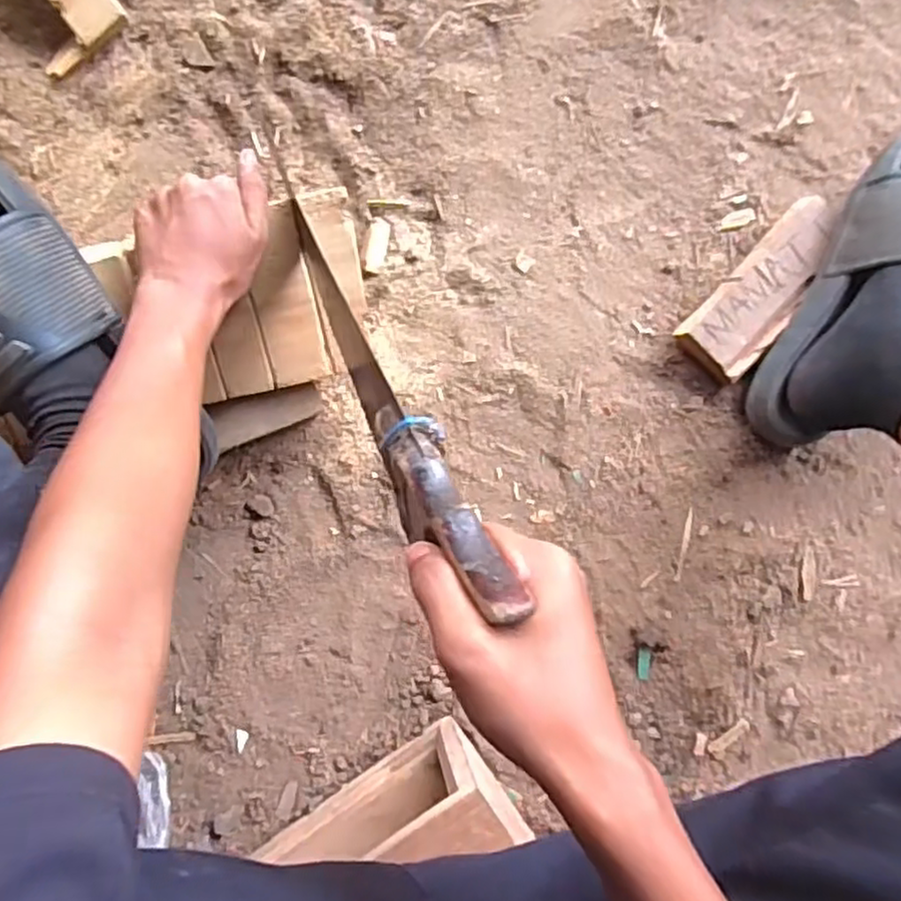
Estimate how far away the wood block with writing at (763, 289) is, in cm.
59.0
